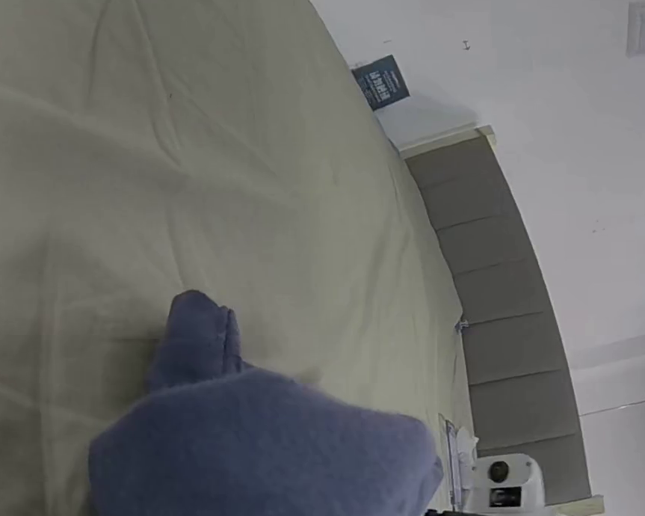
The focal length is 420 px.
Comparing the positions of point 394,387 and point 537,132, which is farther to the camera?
point 537,132

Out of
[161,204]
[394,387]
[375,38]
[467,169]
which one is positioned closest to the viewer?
[161,204]

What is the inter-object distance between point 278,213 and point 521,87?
1.367 metres

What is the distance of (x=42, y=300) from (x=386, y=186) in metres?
0.717

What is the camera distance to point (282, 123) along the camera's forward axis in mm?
314

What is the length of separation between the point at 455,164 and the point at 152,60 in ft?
4.215

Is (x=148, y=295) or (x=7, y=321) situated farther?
(x=148, y=295)

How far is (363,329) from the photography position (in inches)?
13.79

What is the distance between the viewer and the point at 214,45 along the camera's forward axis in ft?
0.800

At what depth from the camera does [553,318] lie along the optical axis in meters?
1.018

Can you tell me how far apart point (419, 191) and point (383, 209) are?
0.734m

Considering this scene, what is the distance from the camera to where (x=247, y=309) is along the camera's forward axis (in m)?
0.181

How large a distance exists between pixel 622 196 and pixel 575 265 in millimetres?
666

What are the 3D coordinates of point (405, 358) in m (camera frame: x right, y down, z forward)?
(0.101, 0.117, 0.496)

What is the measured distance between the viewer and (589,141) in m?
1.494

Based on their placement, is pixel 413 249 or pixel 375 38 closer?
pixel 413 249

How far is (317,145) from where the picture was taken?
392 mm

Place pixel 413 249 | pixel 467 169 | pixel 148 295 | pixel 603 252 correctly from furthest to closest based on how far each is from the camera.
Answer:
1. pixel 603 252
2. pixel 467 169
3. pixel 413 249
4. pixel 148 295

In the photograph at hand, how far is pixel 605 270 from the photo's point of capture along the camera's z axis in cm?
238.2

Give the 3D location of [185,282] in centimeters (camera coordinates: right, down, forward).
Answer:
(-4.9, 0.7, 14.7)

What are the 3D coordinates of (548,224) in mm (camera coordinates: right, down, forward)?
(1113, -224, 1974)

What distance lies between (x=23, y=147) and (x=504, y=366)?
3.594 ft

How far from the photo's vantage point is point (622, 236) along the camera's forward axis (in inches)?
81.17
